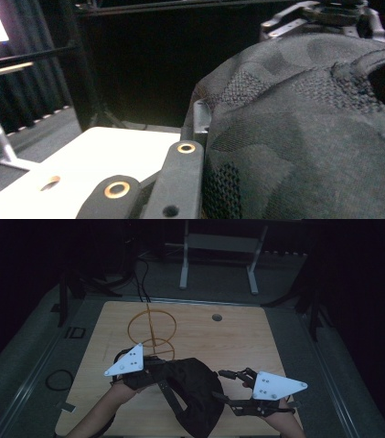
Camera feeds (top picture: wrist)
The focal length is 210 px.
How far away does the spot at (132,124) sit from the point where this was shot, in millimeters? 1540 mm
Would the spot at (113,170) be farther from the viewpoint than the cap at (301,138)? yes
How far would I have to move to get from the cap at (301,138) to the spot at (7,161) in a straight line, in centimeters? 212.0 cm
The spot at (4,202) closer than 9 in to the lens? no
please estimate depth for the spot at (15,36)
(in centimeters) 196.2 cm
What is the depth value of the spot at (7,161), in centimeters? 157.2 cm
